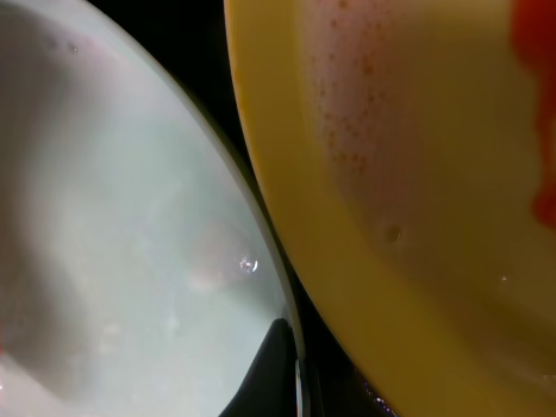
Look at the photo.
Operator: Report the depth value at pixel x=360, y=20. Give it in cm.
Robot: Measured from the camera, pixel x=360, y=20 is 6.5 cm away.
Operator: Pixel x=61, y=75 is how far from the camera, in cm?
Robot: The z-distance from the camera to pixel x=61, y=75 is 10.3 cm.
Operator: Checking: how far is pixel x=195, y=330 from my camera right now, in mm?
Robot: From the viewpoint of this photo, pixel x=195, y=330 is 111 mm away.
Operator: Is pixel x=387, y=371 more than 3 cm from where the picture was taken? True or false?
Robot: true
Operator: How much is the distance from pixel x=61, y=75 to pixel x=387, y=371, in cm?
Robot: The Euclidean distance from pixel x=61, y=75 to pixel x=387, y=371 measures 10.7 cm.
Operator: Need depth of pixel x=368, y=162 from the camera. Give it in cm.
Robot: Seen from the camera, pixel x=368, y=162 lies at a depth of 7.1 cm.
